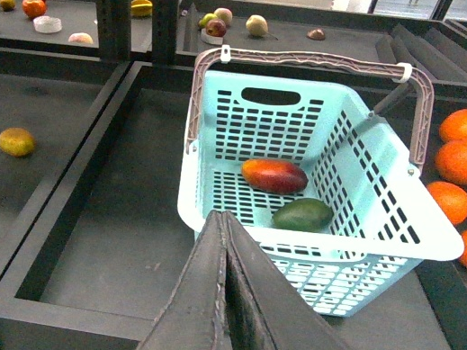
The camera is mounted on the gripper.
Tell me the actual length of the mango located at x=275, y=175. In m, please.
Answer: Roughly 0.116 m.
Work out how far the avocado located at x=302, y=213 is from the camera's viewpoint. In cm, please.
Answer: 56.2 cm or so.
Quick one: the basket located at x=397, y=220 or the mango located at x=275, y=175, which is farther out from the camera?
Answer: The mango, by depth.
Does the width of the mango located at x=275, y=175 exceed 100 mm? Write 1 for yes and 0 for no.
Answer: 0
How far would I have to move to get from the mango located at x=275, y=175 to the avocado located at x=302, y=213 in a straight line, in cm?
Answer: approx 9.7 cm
